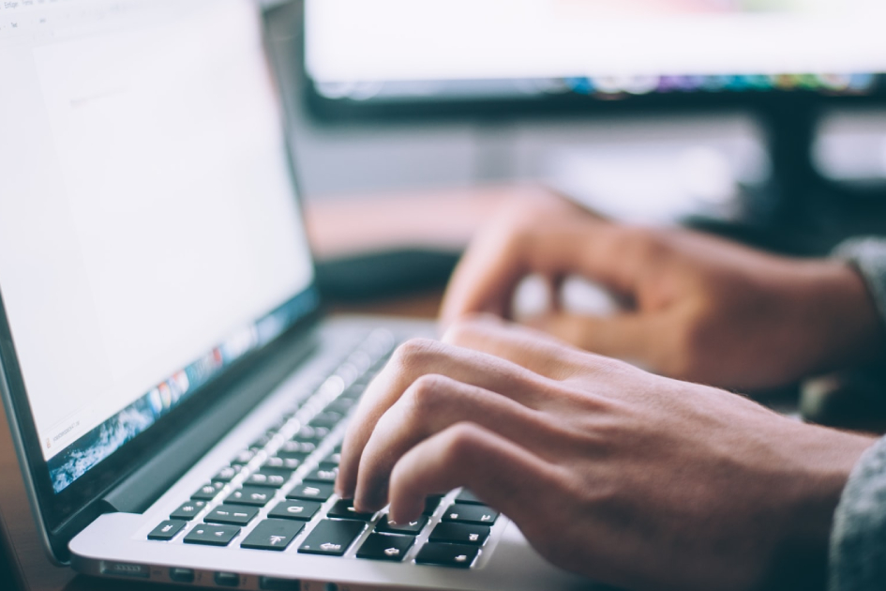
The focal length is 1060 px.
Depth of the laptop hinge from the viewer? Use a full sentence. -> The laptop hinge lies at roughly 44.6 cm from the camera.
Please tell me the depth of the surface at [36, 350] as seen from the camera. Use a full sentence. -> The distance from the camera to the surface at [36, 350] is 37.3 cm.
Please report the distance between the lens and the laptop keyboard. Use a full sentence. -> Along the camera's viewing axis, the laptop keyboard is 39.2 cm out.
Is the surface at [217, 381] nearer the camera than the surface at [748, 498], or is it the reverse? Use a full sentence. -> Of the surface at [217, 381] and the surface at [748, 498], nearest the camera position is the surface at [748, 498].
